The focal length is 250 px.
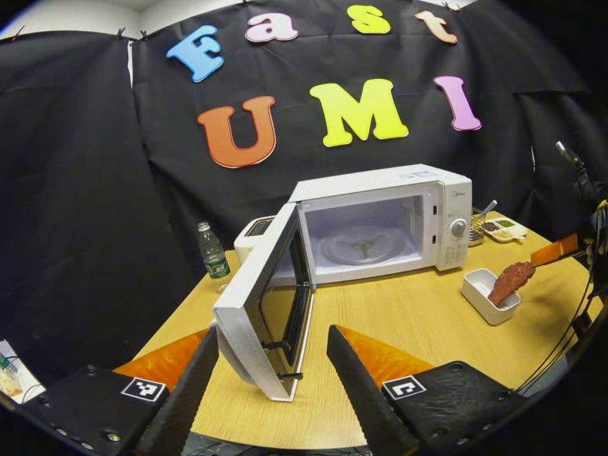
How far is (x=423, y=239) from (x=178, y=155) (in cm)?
89.3

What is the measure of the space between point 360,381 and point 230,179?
0.890 meters

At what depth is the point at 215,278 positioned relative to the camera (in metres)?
0.578

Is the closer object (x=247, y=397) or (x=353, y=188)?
(x=247, y=397)

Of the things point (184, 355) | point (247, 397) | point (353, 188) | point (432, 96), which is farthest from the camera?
point (432, 96)

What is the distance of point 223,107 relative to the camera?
785 mm

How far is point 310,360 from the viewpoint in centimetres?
35.2

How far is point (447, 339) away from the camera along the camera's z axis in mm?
321

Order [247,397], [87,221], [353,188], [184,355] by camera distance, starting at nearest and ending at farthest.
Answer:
[184,355] < [247,397] < [353,188] < [87,221]

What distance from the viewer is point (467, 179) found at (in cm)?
42.1

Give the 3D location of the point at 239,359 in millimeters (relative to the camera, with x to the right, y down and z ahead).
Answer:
(-61, 153, 206)

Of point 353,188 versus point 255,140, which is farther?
point 255,140

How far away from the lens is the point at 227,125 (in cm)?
80.8

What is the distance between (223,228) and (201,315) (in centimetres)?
48.7

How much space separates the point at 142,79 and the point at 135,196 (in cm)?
62.5

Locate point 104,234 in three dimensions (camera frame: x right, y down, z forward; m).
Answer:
(-0.695, 0.031, 0.632)

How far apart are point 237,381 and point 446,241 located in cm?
51.7

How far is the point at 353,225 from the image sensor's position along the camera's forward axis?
723 mm

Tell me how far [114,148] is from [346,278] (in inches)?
36.98

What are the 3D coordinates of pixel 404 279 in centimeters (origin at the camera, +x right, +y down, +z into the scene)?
(24.5, 13.8, 53.2)

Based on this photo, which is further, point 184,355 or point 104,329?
point 104,329

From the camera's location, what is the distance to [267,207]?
0.910m

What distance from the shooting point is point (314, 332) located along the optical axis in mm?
423
